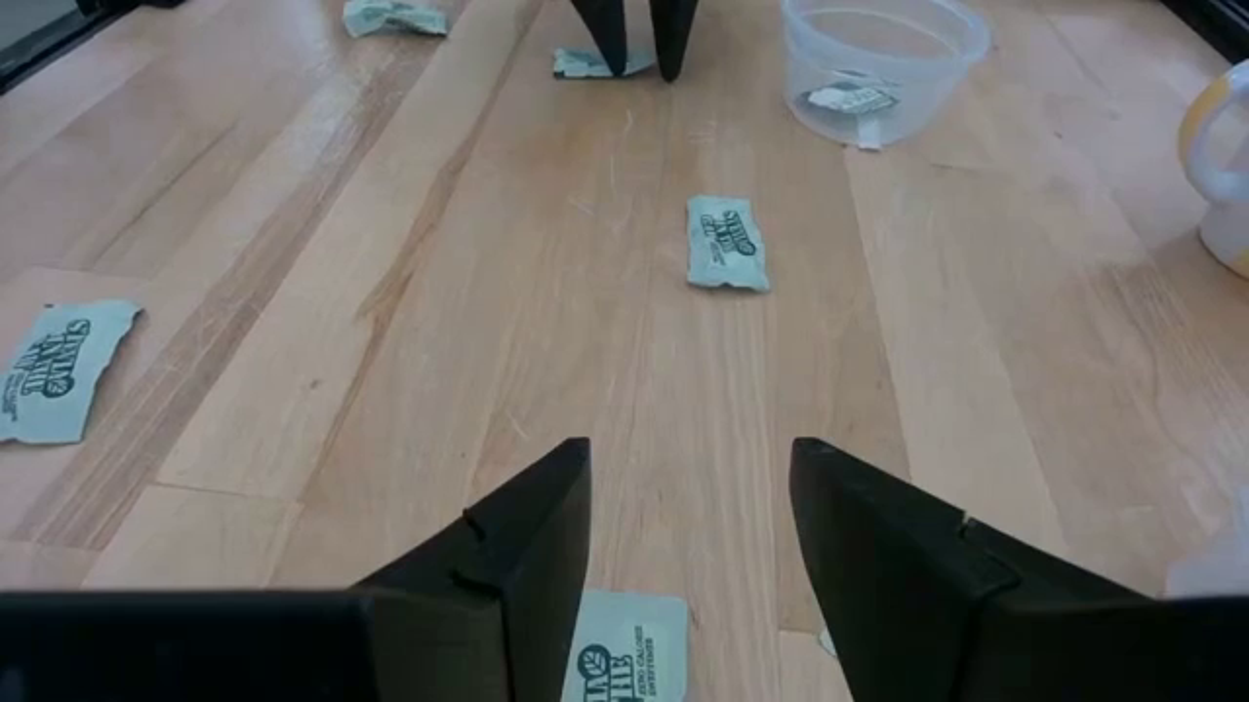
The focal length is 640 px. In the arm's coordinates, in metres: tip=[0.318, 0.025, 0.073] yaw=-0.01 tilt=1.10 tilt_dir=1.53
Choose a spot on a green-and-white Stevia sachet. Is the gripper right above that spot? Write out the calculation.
Green-and-white Stevia sachet: at (63, 357)
Where the gripper would land: (642, 638)
Error right in the image: about -0.197 m
Error up in the image: about 0.083 m
Image right, in the arm's axes = (cos(yaw), sin(yaw)) = (cos(-0.01), sin(-0.01)) = (1.000, -0.010)
Image up, in the arm's axes = (-sin(yaw), cos(yaw)) = (0.010, 1.000)
Move = error right * image right + error up * image up = -0.197 * (1.000, -0.010) + 0.083 * (0.010, 1.000) = (-0.196, 0.085) m
New position = tip + move = (0.318, 0.025) + (-0.196, 0.085) = (0.122, 0.110) m
Distance to move = sqrt((-0.196)^2 + 0.085^2) = 0.214 m
Lined up (within 0.02 m)? 0.214 >= 0.02, so no
